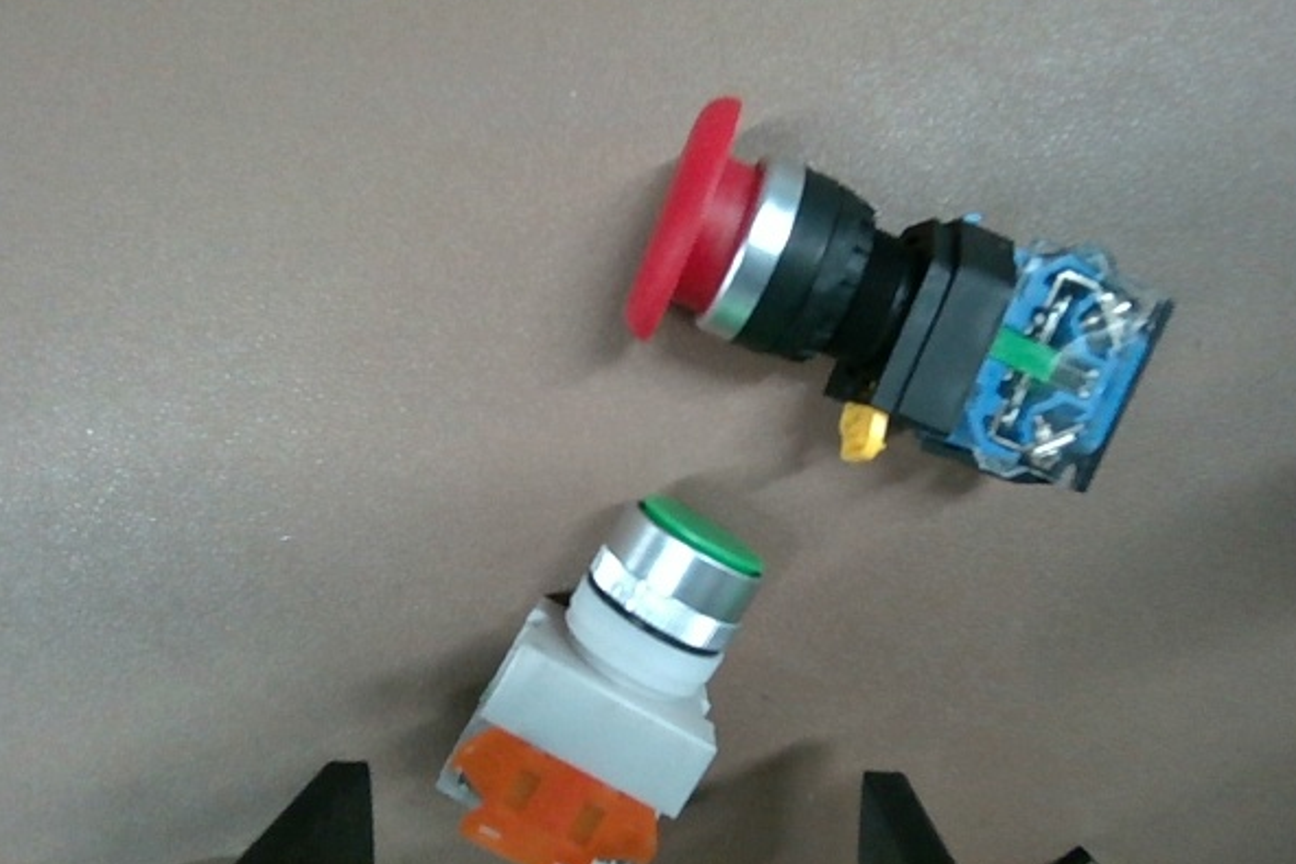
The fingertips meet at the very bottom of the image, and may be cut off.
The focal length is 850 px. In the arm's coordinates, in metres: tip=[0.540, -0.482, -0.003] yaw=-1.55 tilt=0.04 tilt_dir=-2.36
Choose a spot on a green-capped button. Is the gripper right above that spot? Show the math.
Green-capped button: pixel (666, 512)
Where the gripper would land: (616, 822)
Offset right in the picture: about 0.010 m
Offset up in the picture: about 0.063 m
Picture right, in the arm's axes = (cos(yaw), sin(yaw)) = (cos(-1.55), sin(-1.55)) = (0.021, -1.000)
Picture up, in the arm's axes = (-sin(yaw), cos(yaw)) = (1.000, 0.021)
Move = offset right * picture right + offset up * picture up = 0.010 * (0.021, -1.000) + 0.063 * (1.000, 0.021) = (0.063, -0.009) m
Target = tip + move = (0.540, -0.482) + (0.063, -0.009) = (0.603, -0.491) m
Distance to move = sqrt(0.063^2 + (-0.009)^2) = 0.064 m
Lined up (within 0.02 m)? 0.064 >= 0.02, so no
